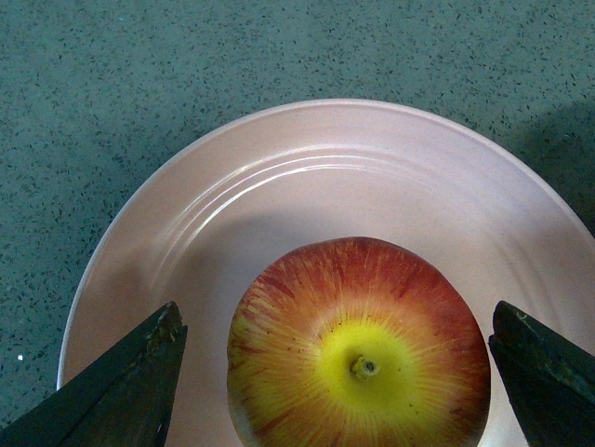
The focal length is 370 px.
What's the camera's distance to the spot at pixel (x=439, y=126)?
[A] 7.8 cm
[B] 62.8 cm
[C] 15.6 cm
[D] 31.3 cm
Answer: C
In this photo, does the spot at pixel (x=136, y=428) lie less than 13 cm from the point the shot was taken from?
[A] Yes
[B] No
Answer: A
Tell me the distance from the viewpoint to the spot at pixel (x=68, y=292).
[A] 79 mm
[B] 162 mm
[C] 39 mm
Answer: B
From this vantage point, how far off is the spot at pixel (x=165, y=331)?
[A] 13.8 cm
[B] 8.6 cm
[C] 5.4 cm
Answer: B
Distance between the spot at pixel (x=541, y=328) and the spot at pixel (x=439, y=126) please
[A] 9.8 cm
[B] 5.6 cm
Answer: A
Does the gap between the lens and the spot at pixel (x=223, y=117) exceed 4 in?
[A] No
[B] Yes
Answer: B
